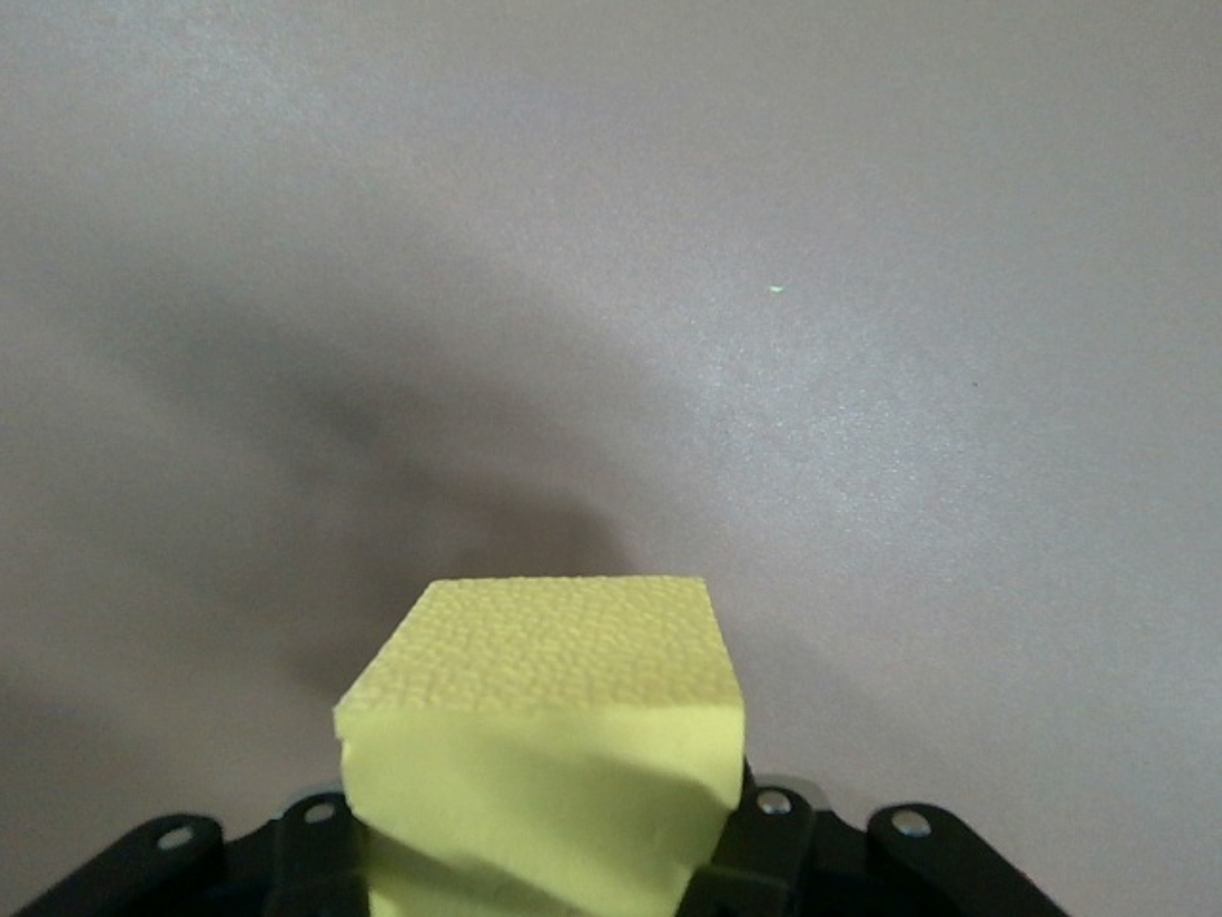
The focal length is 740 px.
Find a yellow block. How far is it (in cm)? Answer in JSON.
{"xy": [541, 730], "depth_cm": 10.6}
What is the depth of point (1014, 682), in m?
0.220
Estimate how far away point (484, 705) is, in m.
0.107
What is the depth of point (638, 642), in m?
0.128
